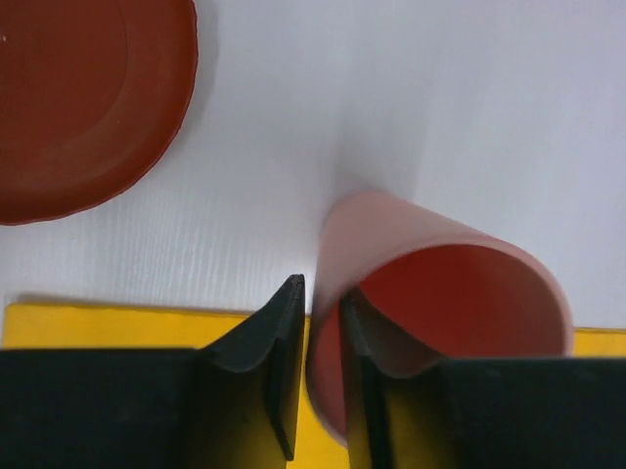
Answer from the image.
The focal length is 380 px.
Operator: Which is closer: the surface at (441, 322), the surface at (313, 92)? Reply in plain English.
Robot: Of the surface at (441, 322) and the surface at (313, 92), the one in front from the camera's view is the surface at (441, 322).
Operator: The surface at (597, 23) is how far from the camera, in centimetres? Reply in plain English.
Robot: The surface at (597, 23) is at a depth of 25.7 centimeters.
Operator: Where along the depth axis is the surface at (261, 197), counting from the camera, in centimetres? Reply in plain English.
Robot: The z-distance from the camera to the surface at (261, 197) is 22.2 centimeters.
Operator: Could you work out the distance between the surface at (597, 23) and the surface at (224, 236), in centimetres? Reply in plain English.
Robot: The distance separating the surface at (597, 23) and the surface at (224, 236) is roughly 28.5 centimeters.
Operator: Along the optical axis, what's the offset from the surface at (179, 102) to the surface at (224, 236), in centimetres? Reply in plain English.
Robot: The difference in camera distance, the surface at (224, 236) minus the surface at (179, 102), is 3.0 centimeters.
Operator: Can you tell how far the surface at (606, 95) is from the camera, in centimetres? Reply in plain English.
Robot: The surface at (606, 95) appears at a camera distance of 27.3 centimeters.
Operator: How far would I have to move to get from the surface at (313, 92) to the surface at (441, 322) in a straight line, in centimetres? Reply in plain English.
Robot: A string stretched from the surface at (313, 92) to the surface at (441, 322) would measure 14.1 centimeters.
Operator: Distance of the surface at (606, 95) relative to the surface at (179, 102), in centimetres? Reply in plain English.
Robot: distance from the surface at (179, 102) to the surface at (606, 95) is roughly 29.2 centimeters
